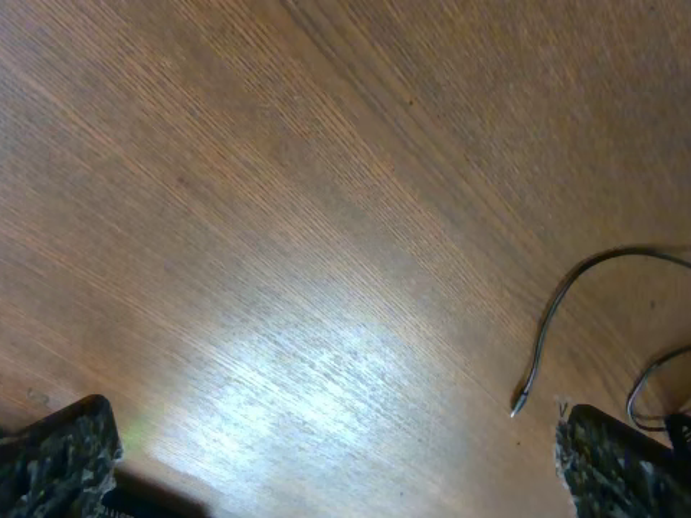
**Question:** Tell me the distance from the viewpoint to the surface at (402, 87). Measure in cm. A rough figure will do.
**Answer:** Around 23 centimetres.

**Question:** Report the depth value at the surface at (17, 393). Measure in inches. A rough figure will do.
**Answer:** That's 12 inches.

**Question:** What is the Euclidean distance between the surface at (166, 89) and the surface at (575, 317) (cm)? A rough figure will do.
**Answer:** It comes to 30 centimetres.

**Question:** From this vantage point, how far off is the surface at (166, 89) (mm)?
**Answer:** The camera is 220 millimetres from the surface at (166, 89).

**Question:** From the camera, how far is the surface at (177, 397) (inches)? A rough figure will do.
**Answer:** Somewhere near 13 inches.

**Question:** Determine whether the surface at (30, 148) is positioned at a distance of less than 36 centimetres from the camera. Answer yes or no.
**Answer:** Yes

